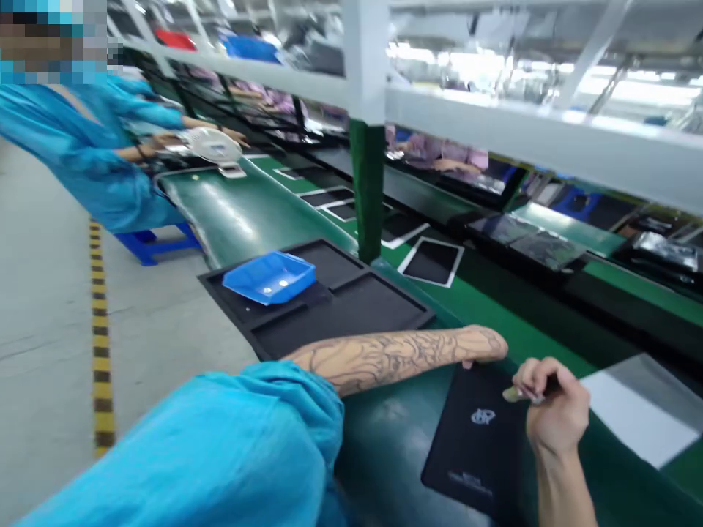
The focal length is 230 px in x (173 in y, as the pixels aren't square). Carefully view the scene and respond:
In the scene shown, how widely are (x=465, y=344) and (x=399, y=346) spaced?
0.326 feet

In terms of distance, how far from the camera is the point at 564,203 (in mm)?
1914

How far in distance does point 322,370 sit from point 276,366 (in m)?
0.042

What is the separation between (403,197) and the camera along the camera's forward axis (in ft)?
4.259

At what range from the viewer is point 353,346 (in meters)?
0.242

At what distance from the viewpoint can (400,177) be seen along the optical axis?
1250mm

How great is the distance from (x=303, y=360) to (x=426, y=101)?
40.7cm

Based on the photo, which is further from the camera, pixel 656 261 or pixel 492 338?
pixel 656 261

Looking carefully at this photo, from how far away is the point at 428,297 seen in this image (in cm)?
50.7

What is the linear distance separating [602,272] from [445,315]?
0.584 m

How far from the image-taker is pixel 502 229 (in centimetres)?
70.1

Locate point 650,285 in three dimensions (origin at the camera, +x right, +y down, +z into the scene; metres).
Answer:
(0.909, 0.094, 0.472)

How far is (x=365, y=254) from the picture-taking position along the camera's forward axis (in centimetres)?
57.9

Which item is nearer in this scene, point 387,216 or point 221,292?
point 221,292

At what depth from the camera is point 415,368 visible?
0.245m

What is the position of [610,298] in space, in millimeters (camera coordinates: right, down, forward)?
(714, 134, 462)

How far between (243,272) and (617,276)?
1.032 metres

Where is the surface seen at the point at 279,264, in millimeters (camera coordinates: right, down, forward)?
(-158, 4, 623)

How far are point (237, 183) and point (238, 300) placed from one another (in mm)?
806

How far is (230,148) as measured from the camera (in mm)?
1102
